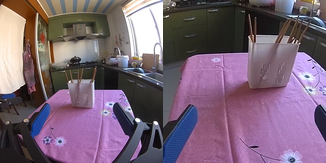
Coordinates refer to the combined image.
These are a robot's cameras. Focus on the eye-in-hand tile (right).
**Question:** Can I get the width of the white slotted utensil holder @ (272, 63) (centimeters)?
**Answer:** 13.9

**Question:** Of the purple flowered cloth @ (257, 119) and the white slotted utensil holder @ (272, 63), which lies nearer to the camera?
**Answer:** purple flowered cloth

